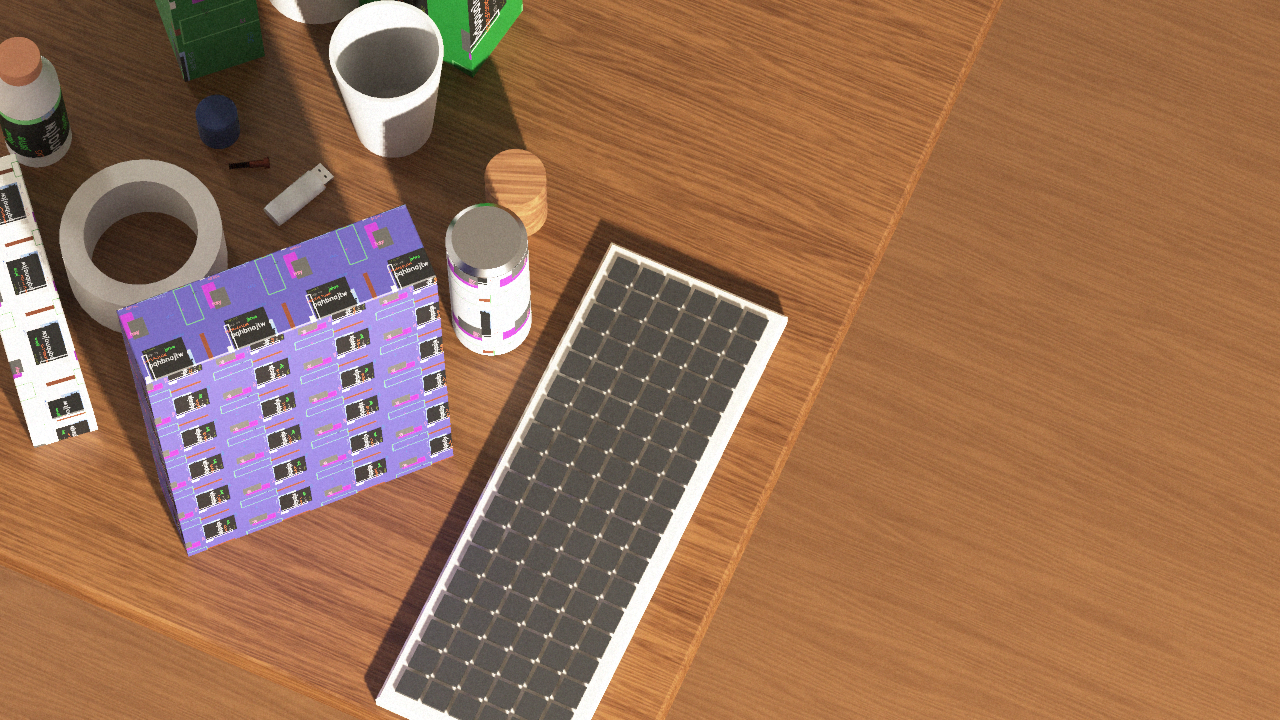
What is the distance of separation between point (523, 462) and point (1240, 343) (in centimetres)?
116.5

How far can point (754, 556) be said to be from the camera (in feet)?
12.93

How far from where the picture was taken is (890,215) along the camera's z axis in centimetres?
311.6

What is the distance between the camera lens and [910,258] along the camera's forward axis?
405.2 cm

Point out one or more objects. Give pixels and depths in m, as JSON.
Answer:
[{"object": "keyboard", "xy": [586, 500], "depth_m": 3.018}, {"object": "cup", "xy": [388, 74], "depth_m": 3.132}]

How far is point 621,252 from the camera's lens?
121.61 inches

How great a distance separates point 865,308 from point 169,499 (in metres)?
1.17

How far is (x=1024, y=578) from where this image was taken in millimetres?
3933

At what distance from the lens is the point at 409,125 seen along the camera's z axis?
3.08 metres

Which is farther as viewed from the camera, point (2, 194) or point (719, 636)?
point (719, 636)

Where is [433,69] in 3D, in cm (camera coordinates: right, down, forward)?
(-13.8, -19.5, 308.6)

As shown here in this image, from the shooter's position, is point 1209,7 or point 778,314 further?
point 1209,7

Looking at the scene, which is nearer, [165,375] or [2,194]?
[165,375]

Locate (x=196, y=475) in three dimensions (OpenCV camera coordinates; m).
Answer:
(-0.280, 0.073, 2.903)

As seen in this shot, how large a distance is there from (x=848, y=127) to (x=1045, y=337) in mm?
916

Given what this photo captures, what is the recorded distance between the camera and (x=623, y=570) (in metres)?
3.00

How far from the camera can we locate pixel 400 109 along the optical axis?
3046mm

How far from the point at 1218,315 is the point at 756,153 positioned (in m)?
1.00
